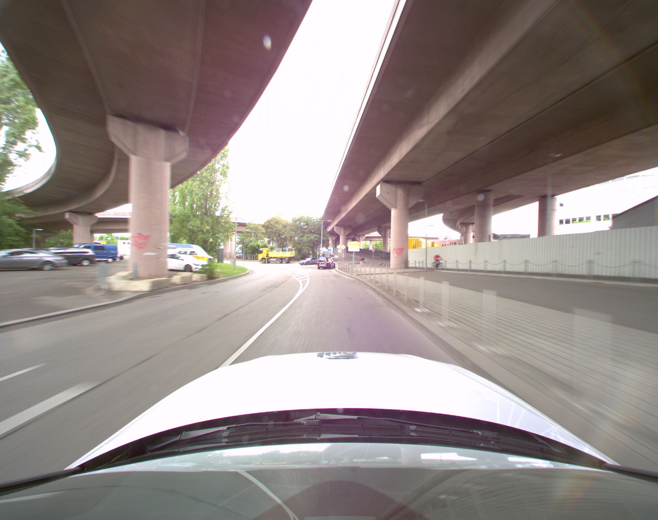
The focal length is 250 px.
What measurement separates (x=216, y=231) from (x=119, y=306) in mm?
42862

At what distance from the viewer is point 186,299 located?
9.43 meters

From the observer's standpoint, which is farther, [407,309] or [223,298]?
[223,298]

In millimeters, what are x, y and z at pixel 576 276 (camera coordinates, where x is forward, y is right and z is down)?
(13402, 13236, 974)

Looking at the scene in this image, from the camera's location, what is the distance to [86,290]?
10.0 m

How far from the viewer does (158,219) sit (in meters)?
15.1

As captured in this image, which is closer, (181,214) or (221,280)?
(221,280)

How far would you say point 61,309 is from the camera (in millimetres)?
7372

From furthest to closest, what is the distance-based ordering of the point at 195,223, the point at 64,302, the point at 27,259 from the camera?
the point at 195,223 → the point at 27,259 → the point at 64,302

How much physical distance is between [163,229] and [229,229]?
39.1 meters

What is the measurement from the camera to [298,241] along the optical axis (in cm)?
6369

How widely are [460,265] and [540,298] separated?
1815 centimetres

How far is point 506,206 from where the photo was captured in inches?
1626

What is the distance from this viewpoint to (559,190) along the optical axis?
100 feet

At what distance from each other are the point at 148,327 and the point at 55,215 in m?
64.2

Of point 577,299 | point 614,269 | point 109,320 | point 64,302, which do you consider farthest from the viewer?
point 614,269

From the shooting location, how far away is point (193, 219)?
148 ft

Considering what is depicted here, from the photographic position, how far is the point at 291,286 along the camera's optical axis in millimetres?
14357

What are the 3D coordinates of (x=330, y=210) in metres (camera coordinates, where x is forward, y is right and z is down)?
(63.63, -0.74, -12.31)

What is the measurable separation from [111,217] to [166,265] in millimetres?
67261

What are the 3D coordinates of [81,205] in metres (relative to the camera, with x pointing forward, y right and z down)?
(38.67, -39.58, -8.17)

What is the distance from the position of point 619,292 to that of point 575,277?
5140 mm

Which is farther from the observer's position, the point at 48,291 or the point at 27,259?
the point at 27,259
